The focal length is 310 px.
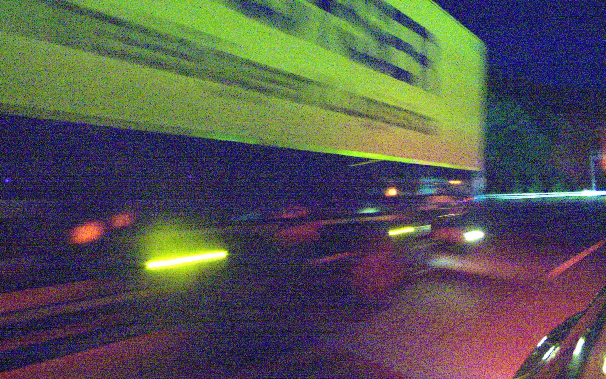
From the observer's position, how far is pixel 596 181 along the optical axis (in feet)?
196

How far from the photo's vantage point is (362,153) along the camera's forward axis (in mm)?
3213

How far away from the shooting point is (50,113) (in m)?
1.60

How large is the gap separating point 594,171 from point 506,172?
46.5 m

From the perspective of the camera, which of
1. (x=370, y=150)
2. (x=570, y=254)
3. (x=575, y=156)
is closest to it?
(x=370, y=150)

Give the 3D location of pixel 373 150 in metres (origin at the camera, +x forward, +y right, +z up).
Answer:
(3.36, 0.80, 0.36)

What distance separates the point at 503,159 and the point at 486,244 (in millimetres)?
42608

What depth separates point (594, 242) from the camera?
8.59 meters

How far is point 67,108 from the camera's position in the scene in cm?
164

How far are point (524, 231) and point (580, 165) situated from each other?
77797 mm

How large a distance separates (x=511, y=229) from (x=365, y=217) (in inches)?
378

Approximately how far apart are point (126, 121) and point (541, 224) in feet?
50.5

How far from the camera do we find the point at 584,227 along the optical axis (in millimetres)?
11800

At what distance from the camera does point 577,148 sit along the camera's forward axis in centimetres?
7462

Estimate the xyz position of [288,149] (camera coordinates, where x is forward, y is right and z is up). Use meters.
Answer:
(2.71, -0.09, 0.31)

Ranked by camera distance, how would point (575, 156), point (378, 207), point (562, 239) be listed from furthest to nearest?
point (575, 156) > point (562, 239) > point (378, 207)

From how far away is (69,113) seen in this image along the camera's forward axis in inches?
64.6

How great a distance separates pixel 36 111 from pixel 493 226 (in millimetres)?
13838

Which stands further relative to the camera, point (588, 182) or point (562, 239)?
point (588, 182)

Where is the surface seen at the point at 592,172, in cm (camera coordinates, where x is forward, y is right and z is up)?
(6873, 6450, 286)

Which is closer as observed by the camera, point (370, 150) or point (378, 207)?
point (370, 150)

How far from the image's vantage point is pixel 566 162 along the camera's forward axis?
63.5 metres

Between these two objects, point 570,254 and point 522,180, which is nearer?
point 570,254
